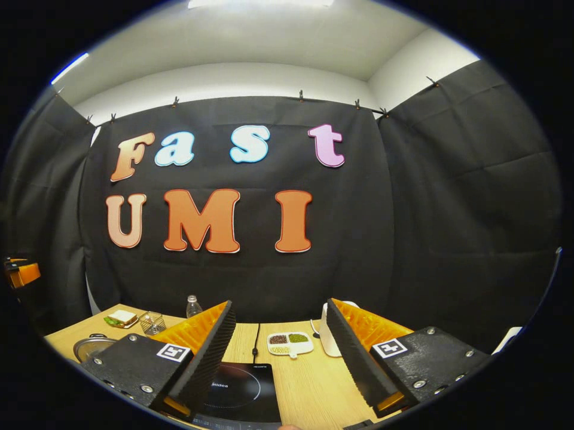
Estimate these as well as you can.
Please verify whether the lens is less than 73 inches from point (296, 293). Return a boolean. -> True
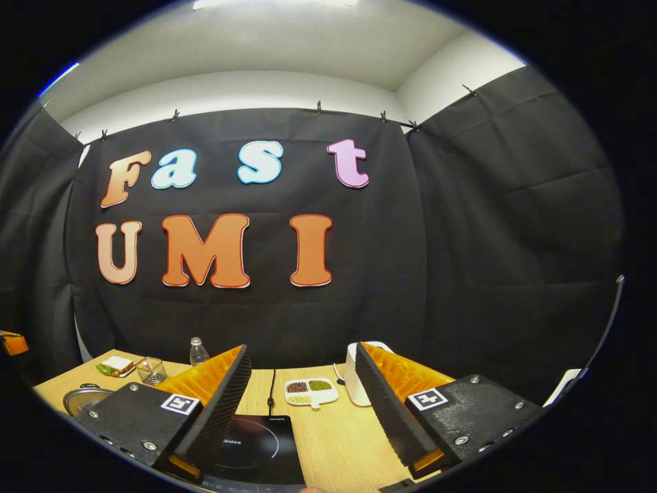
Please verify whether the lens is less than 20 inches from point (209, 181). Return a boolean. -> False
